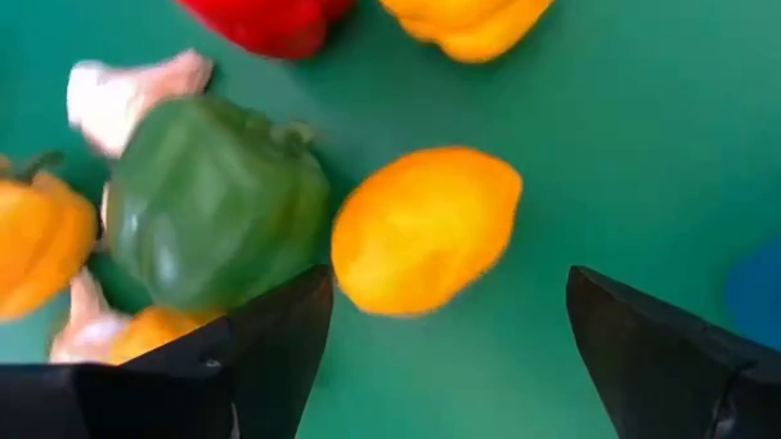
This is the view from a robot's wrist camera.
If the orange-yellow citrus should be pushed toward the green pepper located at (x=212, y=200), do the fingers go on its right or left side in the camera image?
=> Right.
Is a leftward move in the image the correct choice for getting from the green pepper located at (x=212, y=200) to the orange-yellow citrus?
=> No.
